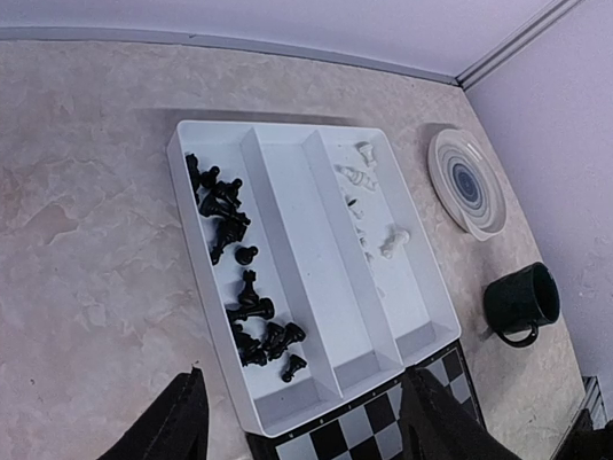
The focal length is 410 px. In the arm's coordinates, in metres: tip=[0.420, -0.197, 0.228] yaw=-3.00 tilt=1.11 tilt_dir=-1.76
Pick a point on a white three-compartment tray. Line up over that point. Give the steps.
White three-compartment tray: at (374, 316)
Going straight down, the gripper lands at: (141, 399)
Gap right in the image ≈ 0.210 m
Gap up in the image ≈ 0.088 m
Image right, in the arm's axes = (cos(yaw), sin(yaw)) = (cos(-3.00), sin(-3.00)) = (-0.990, -0.141)
Image up, in the arm's axes = (-sin(yaw), cos(yaw)) = (0.141, -0.990)
Move = gap right × image right + gap up × image up = 0.210 × (-0.990, -0.141) + 0.088 × (0.141, -0.990) = (-0.195, -0.117) m
Goal = tip + move = (0.420, -0.197) + (-0.195, -0.117) = (0.225, -0.314) m
Length of the move = √((-0.195)² + (-0.117)²) = 0.227 m
Lined up already (within 0.02 m)? 0.227 ≥ 0.02, so no
